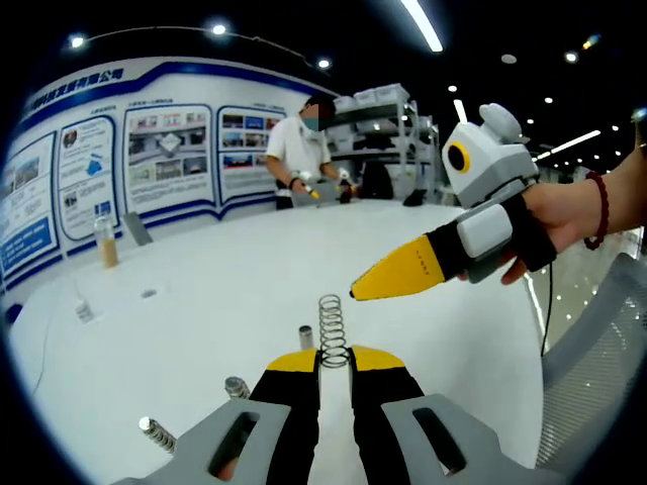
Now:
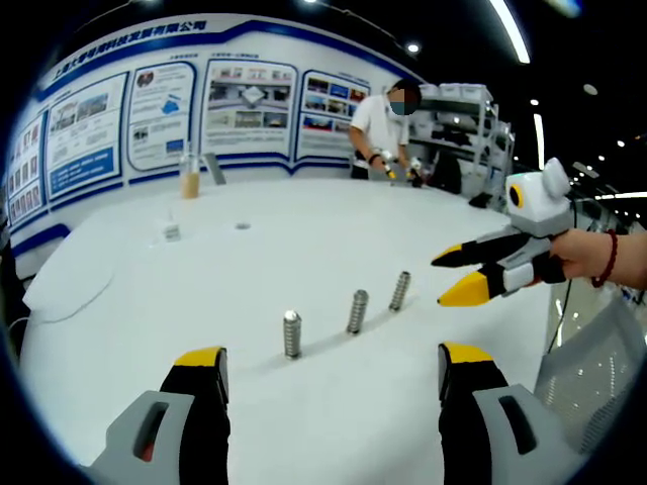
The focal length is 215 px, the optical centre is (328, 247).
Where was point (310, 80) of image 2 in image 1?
[225, 117]
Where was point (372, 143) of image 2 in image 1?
[289, 168]
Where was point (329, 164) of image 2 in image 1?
[255, 200]
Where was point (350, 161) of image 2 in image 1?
[274, 192]
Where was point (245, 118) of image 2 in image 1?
[165, 169]
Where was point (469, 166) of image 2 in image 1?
[397, 168]
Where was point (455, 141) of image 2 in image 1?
[378, 147]
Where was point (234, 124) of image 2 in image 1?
[155, 177]
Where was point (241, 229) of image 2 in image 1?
[147, 297]
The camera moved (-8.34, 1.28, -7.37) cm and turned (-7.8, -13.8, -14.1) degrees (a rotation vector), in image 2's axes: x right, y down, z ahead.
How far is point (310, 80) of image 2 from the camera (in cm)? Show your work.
Match in image 1: (225, 117)
Lens distortion: too large to triangulate
Depth by eye ≈ 182.0 cm
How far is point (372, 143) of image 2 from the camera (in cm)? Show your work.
Match in image 1: (289, 168)
Lens distortion: too large to triangulate
Depth by eye ≈ 140.5 cm
